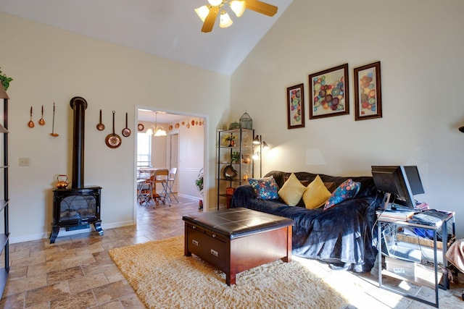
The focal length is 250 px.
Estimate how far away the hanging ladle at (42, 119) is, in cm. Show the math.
Endpoints: (41, 105), (43, 125)
True span ≈ 27.9 cm
Apparent span = √((43 − 41)² + (125 − 105)²) = 20 px
Depth = focal length × true span ÷ apparent span = 250 × 27.9 ÷ 20 = 348.8 cm
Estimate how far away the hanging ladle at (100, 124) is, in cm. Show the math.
Endpoints: (100, 109), (100, 131)
True span ≈ 34.6 cm
Apparent span = 131 − 109 = 22 px
Depth = focal length × true span ÷ apparent span = 250 × 34.6 ÷ 22 = 393.2 cm
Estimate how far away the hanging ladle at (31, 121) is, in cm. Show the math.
Endpoints: (30, 106), (33, 127)
True span ≈ 29.5 cm
Apparent span = √((33 − 30)² + (127 − 106)²) = 21 px
Depth = focal length × true span ÷ apparent span = 250 × 29.5 ÷ 21 = 351.2 cm
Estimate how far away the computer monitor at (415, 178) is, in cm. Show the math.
Endpoints: (409, 165), (418, 194)
True span ≈ 32.0 cm
Apparent span = √((418 − 409)² + (194 − 165)²) = 30 px
Depth = focal length × true span ÷ apparent span = 250 × 32.0 ÷ 30 = 266.7 cm
